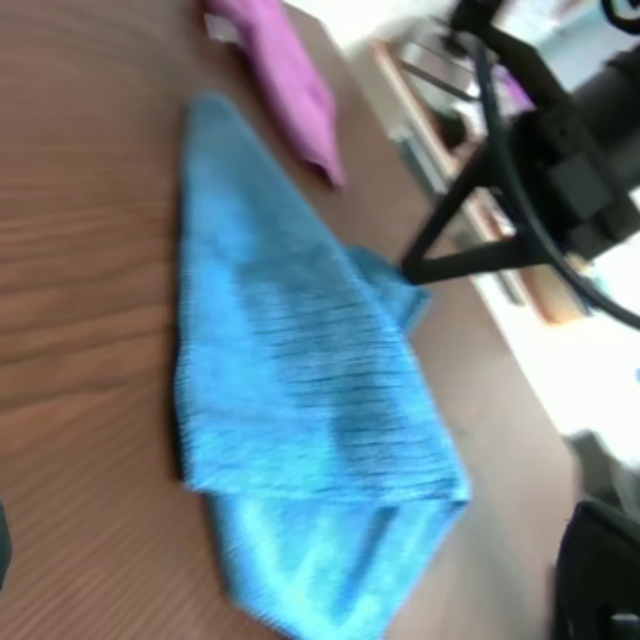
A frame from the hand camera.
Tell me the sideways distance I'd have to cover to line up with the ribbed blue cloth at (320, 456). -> right 0.9 in
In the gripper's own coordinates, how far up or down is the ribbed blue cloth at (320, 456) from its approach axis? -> down 4.7 in
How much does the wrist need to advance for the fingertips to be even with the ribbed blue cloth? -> 6.5 in
